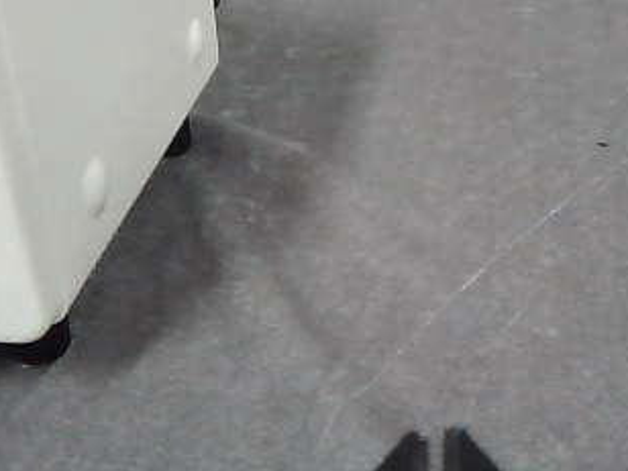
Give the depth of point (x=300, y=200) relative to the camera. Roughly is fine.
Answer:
Maybe 0.40 metres.
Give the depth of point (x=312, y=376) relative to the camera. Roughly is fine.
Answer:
Maybe 0.31 metres.
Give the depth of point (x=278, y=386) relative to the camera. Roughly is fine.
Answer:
Maybe 0.31 metres.
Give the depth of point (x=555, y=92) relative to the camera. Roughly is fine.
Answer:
Maybe 0.48 metres.
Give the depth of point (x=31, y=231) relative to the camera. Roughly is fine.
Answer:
Maybe 0.27 metres.
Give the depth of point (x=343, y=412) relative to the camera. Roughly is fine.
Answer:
Maybe 0.30 metres.
